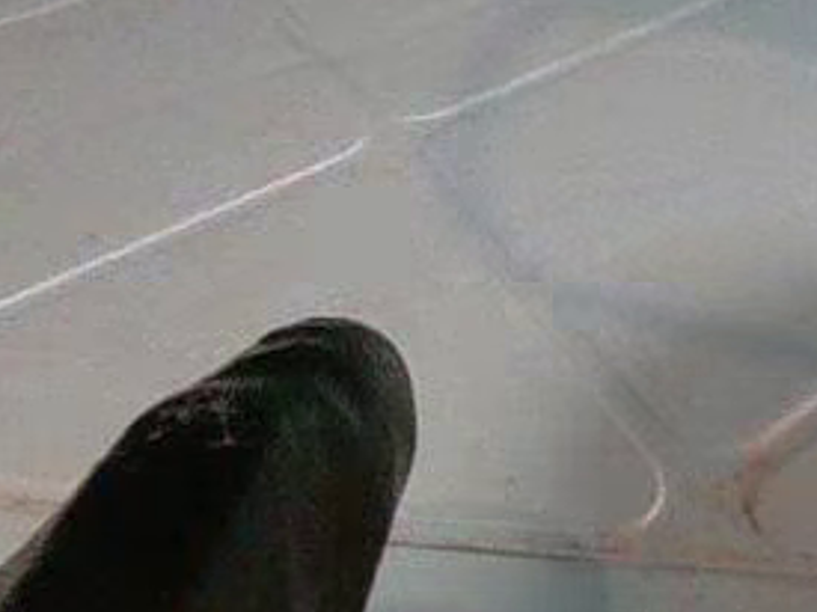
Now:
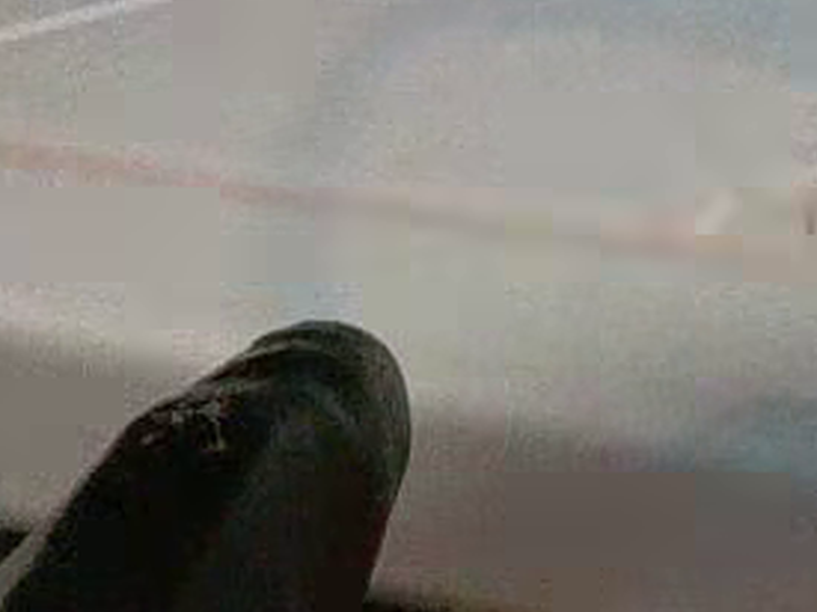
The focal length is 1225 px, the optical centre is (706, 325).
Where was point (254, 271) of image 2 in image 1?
hidden
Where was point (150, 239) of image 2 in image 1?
hidden
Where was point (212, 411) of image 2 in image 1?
on the gripper
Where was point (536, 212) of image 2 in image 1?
[484, 516]
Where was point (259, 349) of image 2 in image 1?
on the gripper
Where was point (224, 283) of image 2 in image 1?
out of view
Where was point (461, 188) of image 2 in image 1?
hidden
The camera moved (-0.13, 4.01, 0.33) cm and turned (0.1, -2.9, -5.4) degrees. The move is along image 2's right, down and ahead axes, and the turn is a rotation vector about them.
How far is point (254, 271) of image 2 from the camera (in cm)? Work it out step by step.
In image 1: hidden, so can't triangulate
Estimated depth ≈ 16.0 cm
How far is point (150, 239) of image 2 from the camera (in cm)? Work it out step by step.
In image 1: hidden, so can't triangulate
Estimated depth ≈ 16.5 cm
